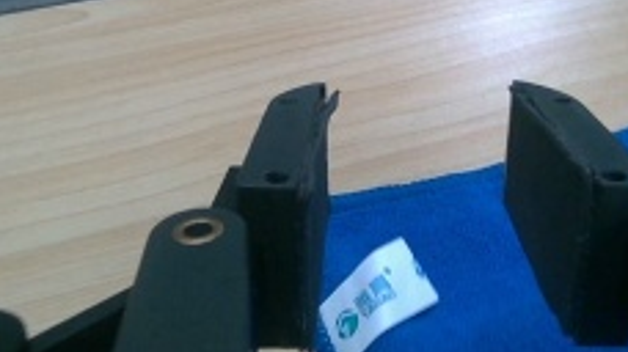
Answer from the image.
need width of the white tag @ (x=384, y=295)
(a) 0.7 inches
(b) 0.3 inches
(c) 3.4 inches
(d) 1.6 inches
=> a
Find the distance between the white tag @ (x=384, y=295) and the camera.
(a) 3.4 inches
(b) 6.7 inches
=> b
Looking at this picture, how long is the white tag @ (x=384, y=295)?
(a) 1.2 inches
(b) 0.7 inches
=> a
